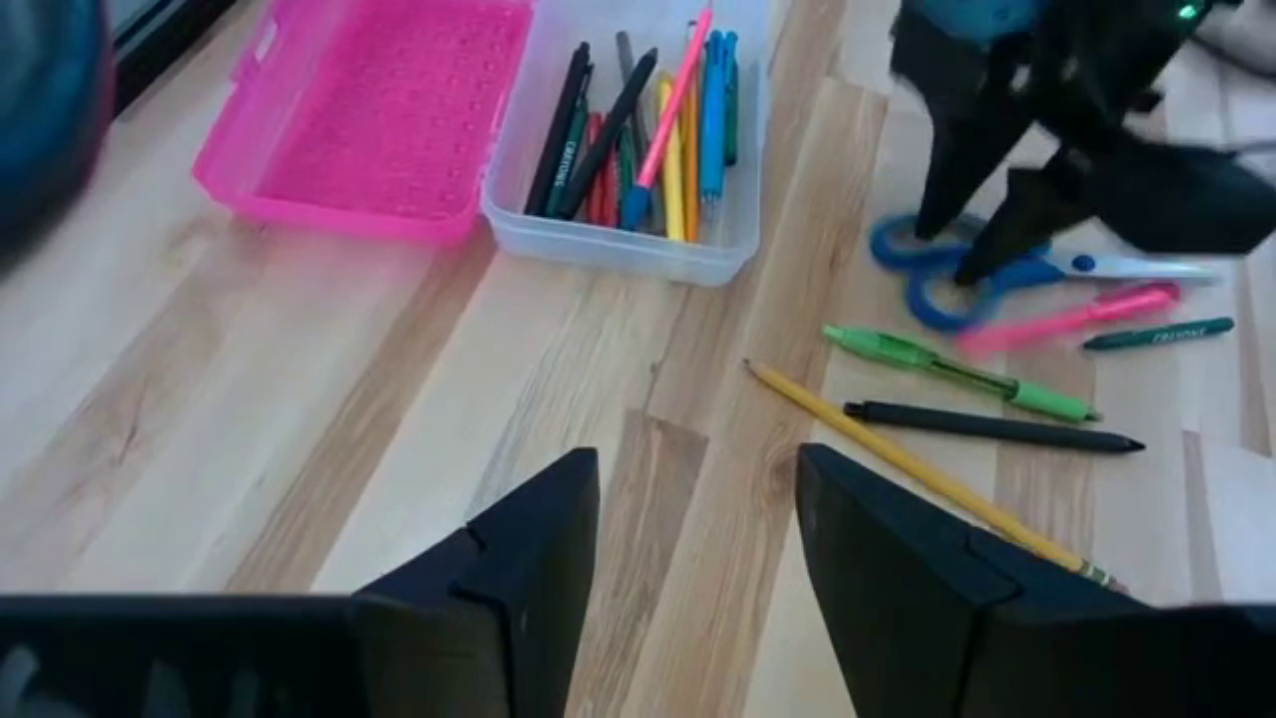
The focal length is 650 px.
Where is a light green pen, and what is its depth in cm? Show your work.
Location: (866, 342)
Opposite edges: (824, 329), (1101, 417)
Apparent size = sqrt((1101 - 824)^2 + (417 - 329)^2) = 291 px
True size: about 14.0 cm
Distance from the camera = focal length * true size / apparent size = 650 * 14.0 / 291 = 31.3 cm
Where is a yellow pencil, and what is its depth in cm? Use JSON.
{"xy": [884, 447], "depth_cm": 29.7}
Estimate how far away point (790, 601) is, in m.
0.267
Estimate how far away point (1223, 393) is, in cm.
32.9
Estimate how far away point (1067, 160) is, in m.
0.264
